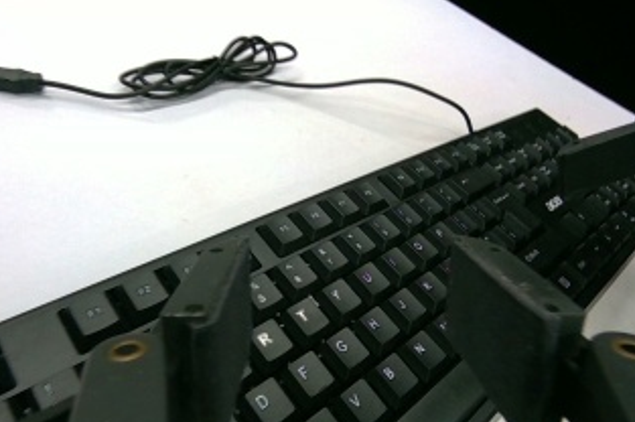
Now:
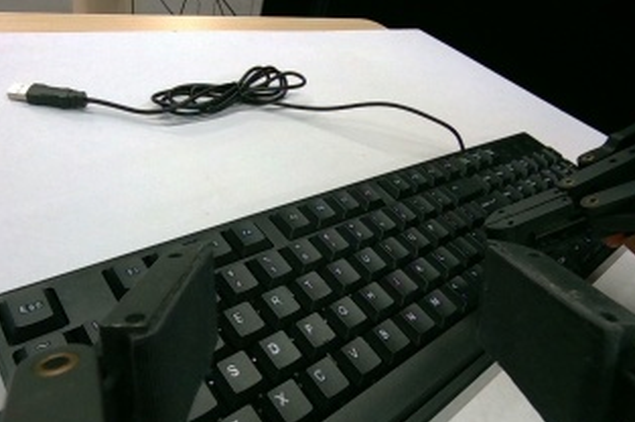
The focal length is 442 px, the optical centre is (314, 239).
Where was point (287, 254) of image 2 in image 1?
[277, 277]
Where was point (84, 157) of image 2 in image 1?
[41, 155]
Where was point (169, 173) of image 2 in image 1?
[141, 172]
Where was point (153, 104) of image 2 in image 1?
[121, 86]
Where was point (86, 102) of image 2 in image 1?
[42, 85]
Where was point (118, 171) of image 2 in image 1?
[82, 171]
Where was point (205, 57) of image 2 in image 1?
[183, 25]
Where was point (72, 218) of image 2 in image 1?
[26, 234]
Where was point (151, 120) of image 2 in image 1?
[119, 105]
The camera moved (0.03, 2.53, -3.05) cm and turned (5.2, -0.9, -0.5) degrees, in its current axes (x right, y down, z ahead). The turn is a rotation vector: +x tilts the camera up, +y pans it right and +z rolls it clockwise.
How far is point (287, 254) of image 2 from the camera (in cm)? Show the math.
Match in image 1: (277, 277)
Lens distortion: small
Corrected for the turn = (277, 277) rotated by (-5.2, 0.9, 0.5) degrees = (283, 317)
Disparity in y = 317 - 254 = 63 px
Pixels from centre = 317 - 239 = 78 px
Depth = (focal length · move down - pixels from centre · move ahead) / disparity = (442 · 2.53 - 78 · (-3.05)) / 63 = (1118.26 - (-237.9)) / 63 = 1356.16 / 63 = 21.5 cm
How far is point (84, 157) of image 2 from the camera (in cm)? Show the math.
Match in image 1: (41, 155)
Lens distortion: small
Corrected for the turn = (41, 155) rotated by (-5.2, 0.9, 0.5) degrees = (55, 194)
Disparity in y = 194 - 157 = 37 px
Pixels from centre = 194 - 239 = -45 px
Depth = (focal length · move down - pixels from centre · move ahead) / disparity = (442 · 2.53 - (-45) · (-3.05)) / 37 = (1118.26 - 137.25) / 37 = 981.01 / 37 = 26.5 cm
